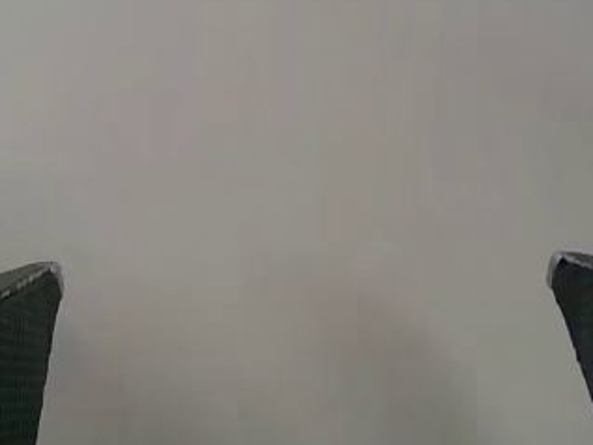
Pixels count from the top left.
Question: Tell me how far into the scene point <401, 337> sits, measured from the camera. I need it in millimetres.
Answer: Approx. 125 mm

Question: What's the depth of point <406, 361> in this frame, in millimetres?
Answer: Approx. 118 mm

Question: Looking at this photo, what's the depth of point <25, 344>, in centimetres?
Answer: Approx. 8 cm

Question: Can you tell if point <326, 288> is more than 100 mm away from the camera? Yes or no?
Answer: Yes

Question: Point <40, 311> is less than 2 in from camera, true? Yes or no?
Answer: No

